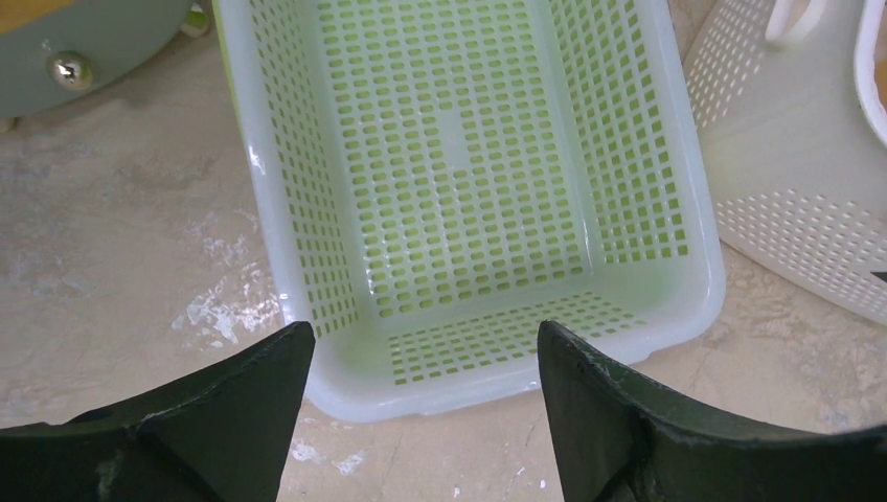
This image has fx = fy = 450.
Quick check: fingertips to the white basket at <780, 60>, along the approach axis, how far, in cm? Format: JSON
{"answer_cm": 17.0}

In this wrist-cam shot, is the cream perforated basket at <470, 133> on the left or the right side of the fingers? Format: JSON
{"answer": "right"}

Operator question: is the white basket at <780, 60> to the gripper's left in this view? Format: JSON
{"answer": false}

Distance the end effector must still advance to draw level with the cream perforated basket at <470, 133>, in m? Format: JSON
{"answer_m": 0.234}

